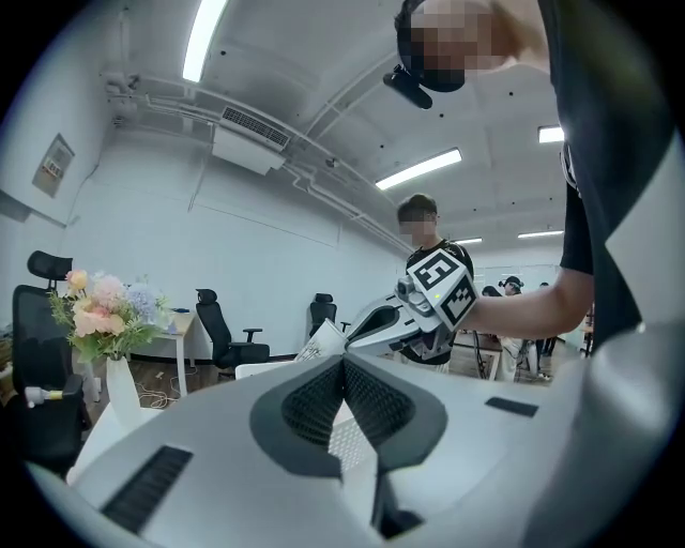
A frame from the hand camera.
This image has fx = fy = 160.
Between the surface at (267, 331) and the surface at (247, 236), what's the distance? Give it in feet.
4.9ft

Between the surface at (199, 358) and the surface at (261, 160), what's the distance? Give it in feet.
9.3ft

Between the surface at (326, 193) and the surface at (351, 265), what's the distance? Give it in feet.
5.5ft

